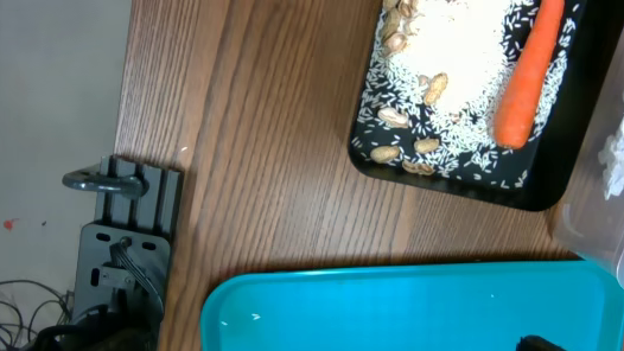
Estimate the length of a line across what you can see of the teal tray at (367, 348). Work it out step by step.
Actual span: about 41.5 cm
Edge pixels: (205, 350), (621, 341)
Span in the image = sqrt((621 - 205)^2 + (350 - 341)^2) = 416 px
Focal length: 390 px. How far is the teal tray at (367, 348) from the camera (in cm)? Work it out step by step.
Distance from the camera = focal length * actual span / span in the image = 390 * 41.5 / 416 = 38.9 cm
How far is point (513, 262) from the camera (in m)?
0.365
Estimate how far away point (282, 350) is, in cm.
37.0
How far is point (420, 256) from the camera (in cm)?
36.2
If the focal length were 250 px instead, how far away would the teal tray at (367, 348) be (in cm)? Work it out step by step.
Distance from the camera = focal length * actual span / span in the image = 250 * 41.5 / 416 = 24.9 cm
